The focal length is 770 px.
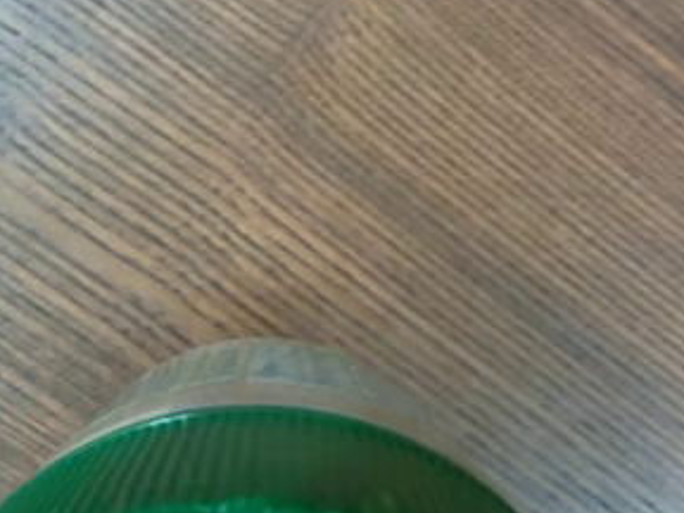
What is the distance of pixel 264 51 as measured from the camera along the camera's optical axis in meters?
0.151

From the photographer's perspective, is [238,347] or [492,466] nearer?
[238,347]

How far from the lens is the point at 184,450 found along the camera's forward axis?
69 mm

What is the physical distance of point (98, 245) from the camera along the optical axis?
14.7 cm

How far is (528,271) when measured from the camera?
6.41 inches

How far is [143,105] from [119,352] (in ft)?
0.158

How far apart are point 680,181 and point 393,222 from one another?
61mm

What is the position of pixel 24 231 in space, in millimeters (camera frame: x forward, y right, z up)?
(144, -61, 5)

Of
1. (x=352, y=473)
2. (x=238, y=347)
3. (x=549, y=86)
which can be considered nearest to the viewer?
(x=352, y=473)

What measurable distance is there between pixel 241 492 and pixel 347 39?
11.2cm

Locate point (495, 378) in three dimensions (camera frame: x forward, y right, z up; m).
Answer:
(0.163, 0.031, -0.026)

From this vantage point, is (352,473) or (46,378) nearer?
(352,473)

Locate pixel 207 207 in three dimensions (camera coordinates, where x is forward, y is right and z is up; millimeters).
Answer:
(150, -27, 9)

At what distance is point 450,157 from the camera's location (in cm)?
15.9

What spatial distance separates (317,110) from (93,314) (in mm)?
59

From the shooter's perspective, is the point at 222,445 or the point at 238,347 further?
the point at 238,347

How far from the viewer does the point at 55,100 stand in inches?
5.68

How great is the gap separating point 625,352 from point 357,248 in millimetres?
62

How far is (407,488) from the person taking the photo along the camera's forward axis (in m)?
0.069

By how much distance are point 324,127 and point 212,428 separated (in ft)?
0.296

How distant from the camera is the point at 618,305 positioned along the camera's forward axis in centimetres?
16.7

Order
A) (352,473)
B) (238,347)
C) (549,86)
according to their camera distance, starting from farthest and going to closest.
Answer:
(549,86)
(238,347)
(352,473)

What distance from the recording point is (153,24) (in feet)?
0.483
